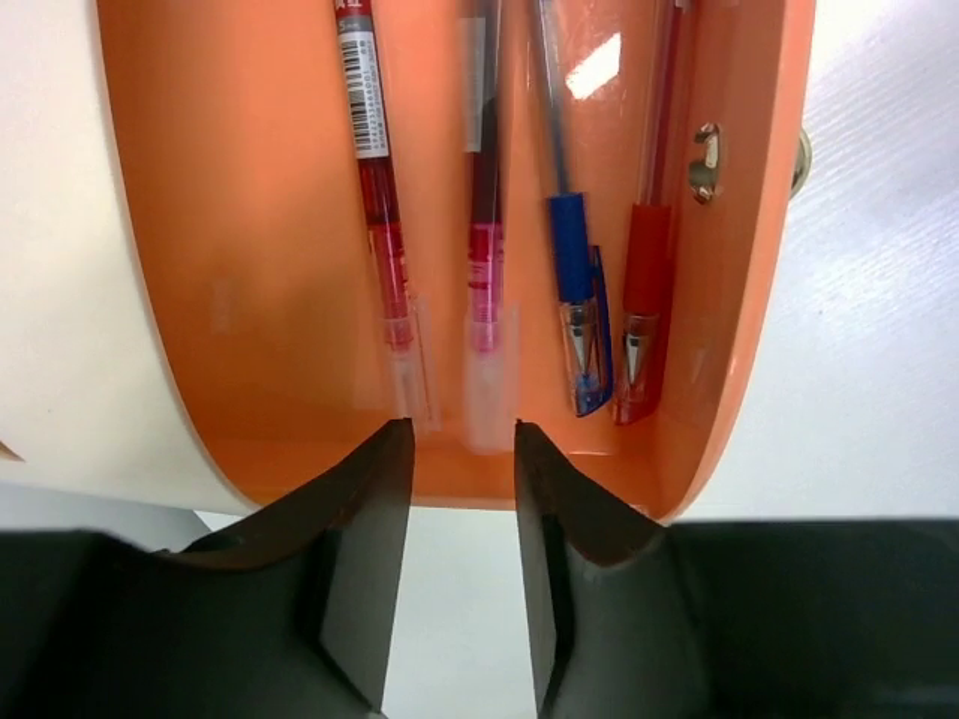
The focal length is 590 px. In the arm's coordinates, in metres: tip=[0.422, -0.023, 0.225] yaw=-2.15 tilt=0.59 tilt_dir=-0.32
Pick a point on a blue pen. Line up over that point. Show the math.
Blue pen: at (580, 283)
Going straight down, the gripper lands at: (478, 391)
Offset right in the picture ≈ 0.029 m
Offset up in the picture ≈ 0.034 m
Picture right, in the arm's axes = (cos(yaw), sin(yaw)) = (cos(-2.15), sin(-2.15)) = (-0.547, -0.837)
Picture up, in the arm's axes = (-sin(yaw), cos(yaw)) = (0.837, -0.547)
Move = offset right × picture right + offset up × picture up = 0.029 × (-0.547, -0.837) + 0.034 × (0.837, -0.547) = (0.013, -0.043) m
Target = tip + move = (0.422, -0.023) + (0.013, -0.043) = (0.435, -0.066) m
Length of the move = √(0.013² + (-0.043)²) = 0.045 m
Lined up before moving (within 0.02 m)? 0.045 ≥ 0.02, so no
